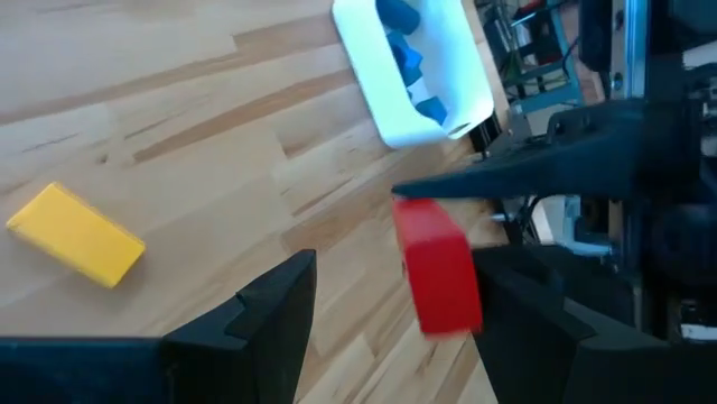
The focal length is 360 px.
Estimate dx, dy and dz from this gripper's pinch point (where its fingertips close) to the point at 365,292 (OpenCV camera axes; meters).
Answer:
(-0.005, 0.070, 0.262)

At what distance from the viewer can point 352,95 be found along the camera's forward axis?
0.40 metres

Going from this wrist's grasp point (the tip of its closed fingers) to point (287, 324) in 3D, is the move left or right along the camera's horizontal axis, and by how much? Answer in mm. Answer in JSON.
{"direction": "left", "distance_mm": 25}

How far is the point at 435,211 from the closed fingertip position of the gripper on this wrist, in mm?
22

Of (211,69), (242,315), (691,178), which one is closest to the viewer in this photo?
(242,315)

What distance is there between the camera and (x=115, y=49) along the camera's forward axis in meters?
0.24

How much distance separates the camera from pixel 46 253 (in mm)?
205

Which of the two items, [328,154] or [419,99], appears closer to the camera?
[328,154]

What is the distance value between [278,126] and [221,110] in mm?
52

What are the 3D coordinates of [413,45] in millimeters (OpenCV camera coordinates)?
(70, -210, 475)

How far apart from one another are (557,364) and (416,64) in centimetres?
39.1

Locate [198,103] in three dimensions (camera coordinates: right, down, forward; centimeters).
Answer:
(-12.5, -7.8, 27.8)

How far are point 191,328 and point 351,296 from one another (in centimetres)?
30.4

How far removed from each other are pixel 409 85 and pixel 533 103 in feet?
4.16

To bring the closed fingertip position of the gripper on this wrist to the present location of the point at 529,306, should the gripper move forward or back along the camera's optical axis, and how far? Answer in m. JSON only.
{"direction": "back", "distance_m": 0.037}

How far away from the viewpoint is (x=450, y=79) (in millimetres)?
467

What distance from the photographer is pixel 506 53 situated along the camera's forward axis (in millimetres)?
2493

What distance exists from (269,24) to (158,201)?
0.636 feet

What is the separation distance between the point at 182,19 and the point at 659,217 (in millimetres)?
322

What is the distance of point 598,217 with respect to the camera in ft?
0.47

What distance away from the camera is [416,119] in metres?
0.38

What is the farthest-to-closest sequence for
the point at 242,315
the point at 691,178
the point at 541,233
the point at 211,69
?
1. the point at 541,233
2. the point at 211,69
3. the point at 691,178
4. the point at 242,315

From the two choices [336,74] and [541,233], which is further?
[541,233]

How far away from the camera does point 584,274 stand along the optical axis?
0.443 ft

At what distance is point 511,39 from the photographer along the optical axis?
2470mm

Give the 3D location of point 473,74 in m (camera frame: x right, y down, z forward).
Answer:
(0.140, -0.162, 0.450)
